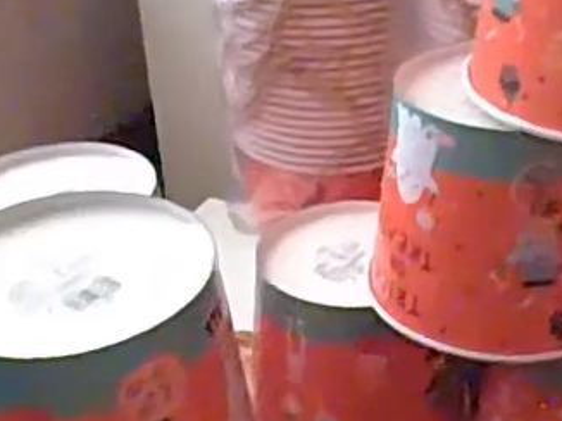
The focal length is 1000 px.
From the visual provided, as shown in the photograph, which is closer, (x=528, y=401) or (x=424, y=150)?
(x=424, y=150)

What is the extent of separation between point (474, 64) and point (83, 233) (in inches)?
9.02

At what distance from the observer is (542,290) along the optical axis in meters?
0.550

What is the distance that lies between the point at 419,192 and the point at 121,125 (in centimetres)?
66.7

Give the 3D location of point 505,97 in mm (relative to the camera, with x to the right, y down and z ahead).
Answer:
(116, -58, 516)

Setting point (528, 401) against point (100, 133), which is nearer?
point (528, 401)

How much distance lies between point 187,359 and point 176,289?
0.032m

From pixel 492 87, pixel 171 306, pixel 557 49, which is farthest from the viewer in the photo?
pixel 492 87

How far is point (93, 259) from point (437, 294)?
7.86 inches

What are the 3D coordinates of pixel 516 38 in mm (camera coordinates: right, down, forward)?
(117, -85, 497)

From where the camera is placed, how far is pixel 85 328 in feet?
1.370

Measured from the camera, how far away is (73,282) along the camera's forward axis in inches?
17.91

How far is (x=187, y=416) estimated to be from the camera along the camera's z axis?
0.433 metres

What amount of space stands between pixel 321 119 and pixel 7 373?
1.353 feet

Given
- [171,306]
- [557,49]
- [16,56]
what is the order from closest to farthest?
[171,306]
[557,49]
[16,56]

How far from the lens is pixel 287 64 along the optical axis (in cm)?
73.9

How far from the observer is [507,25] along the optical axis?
0.503 m

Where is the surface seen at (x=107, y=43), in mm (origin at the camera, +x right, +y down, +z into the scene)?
(-191, -184, 1114)

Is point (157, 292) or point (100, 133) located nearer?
point (157, 292)

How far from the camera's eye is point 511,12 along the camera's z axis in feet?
1.635

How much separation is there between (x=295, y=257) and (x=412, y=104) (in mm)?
182

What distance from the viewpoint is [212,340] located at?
0.440 m

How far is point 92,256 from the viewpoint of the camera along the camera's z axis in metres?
0.471
